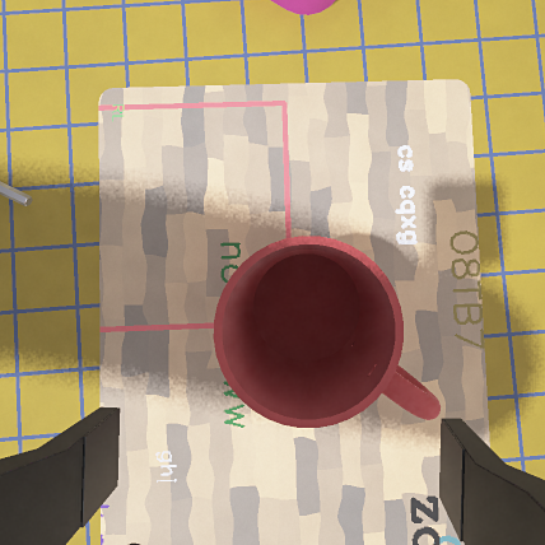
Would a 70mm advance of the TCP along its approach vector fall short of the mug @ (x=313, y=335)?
Yep.

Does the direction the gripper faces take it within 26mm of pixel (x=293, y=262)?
Nope.

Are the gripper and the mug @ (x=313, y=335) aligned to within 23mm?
Yep.

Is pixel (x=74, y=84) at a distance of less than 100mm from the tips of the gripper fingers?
Nope.

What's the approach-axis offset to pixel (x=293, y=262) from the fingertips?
134mm.

